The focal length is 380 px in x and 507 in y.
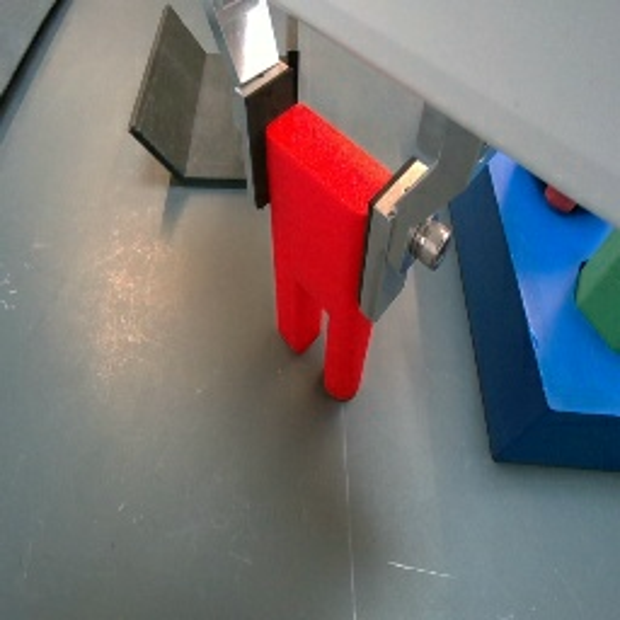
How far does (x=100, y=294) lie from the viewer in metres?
0.224

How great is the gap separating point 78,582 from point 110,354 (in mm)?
84

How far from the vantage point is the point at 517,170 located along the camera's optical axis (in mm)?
210

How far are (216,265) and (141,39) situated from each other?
218mm

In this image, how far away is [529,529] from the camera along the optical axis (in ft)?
0.580

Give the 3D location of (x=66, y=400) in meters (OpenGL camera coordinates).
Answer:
(-0.123, -0.036, -0.195)

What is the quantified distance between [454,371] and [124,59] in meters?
0.330

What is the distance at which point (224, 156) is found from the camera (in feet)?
0.885

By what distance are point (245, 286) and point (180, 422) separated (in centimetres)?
7.1

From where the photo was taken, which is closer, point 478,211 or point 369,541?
point 369,541

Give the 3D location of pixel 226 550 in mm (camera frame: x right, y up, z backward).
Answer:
(-34, -81, -168)

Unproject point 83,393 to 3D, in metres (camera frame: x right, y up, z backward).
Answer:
(-0.115, -0.033, -0.197)

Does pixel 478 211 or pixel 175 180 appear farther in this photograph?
pixel 175 180

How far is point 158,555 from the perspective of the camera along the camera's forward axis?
16.6 cm

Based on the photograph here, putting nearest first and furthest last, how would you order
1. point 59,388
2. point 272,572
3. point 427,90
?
point 427,90 → point 272,572 → point 59,388

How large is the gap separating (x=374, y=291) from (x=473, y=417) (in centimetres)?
10.2

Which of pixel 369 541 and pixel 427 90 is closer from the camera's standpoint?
pixel 427 90

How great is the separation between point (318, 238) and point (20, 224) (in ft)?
0.706

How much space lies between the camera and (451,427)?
197 millimetres

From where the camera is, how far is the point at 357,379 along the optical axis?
19.1cm

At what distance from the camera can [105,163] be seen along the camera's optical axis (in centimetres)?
27.2

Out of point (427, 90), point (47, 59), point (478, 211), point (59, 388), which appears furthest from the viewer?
point (47, 59)

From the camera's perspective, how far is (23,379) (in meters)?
0.199
